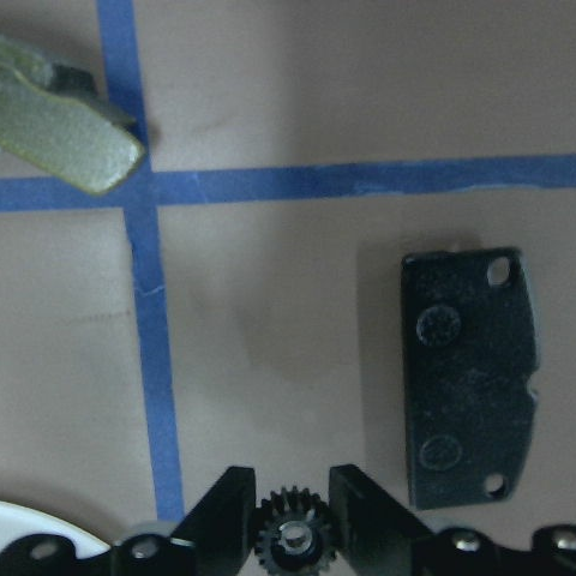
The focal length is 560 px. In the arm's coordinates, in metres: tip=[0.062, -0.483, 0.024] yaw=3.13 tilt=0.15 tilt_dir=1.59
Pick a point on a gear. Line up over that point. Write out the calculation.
Gear: pixel (295, 537)
Where the gripper would land: (283, 433)
Gap right in the picture ~ 0.000 m
Gap up in the picture ~ 0.002 m
Picture right, in the arm's axes = (cos(yaw), sin(yaw)) = (cos(3.13), sin(3.13)) = (-1.000, 0.012)
Picture up, in the arm's axes = (-sin(yaw), cos(yaw)) = (-0.012, -1.000)
Move = gap right * picture right + gap up * picture up = 0.000 * (-1.000, 0.012) + 0.002 * (-0.012, -1.000) = (0.000, -0.002) m
Target = tip + move = (0.062, -0.483) + (0.000, -0.002) = (0.062, -0.485) m
Length of the move = sqrt(0.000**2 + (-0.002)**2) = 0.002 m
Already lined up (within 0.02 m)? 0.002 < 0.02, so yes
